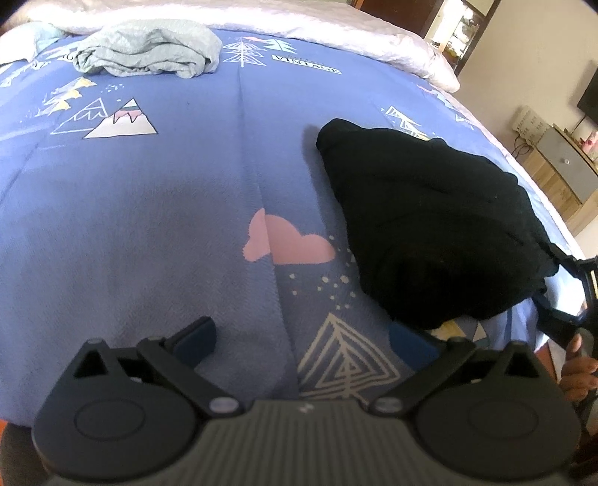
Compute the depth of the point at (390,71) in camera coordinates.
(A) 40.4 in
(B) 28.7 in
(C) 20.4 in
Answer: (B) 28.7 in
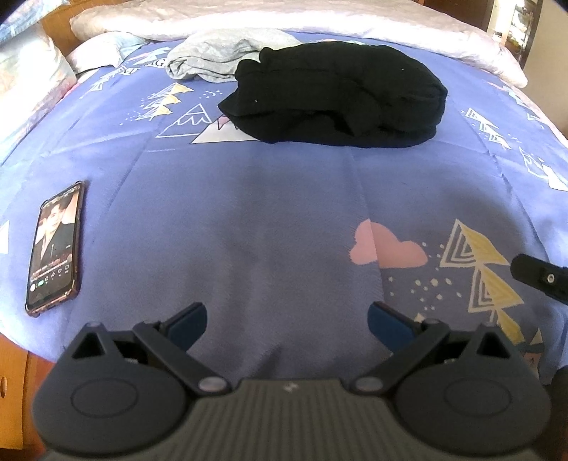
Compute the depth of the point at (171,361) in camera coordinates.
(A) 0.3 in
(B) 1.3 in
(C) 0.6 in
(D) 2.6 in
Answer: (D) 2.6 in
